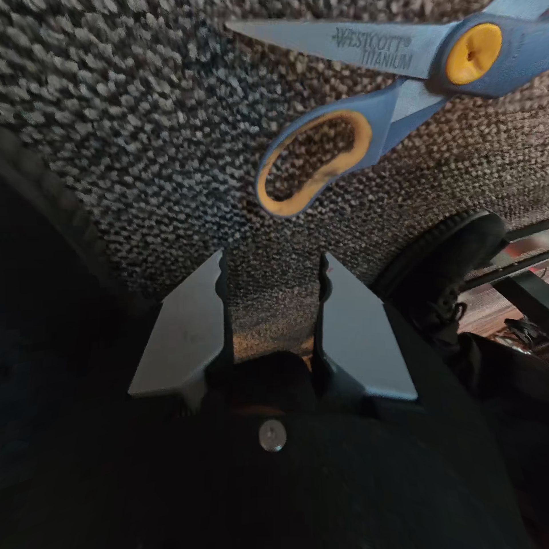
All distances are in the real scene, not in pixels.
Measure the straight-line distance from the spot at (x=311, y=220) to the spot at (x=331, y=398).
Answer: Around 6.5 inches, point to point.
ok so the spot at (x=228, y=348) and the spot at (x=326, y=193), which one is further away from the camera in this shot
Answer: That's the spot at (x=326, y=193).
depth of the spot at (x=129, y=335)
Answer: Close to 3.1 inches.
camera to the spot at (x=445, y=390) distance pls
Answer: Somewhere near 2.4 inches.
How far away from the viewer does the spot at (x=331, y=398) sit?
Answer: Roughly 2.4 inches.
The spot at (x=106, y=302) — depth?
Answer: Depth: 4.8 inches.
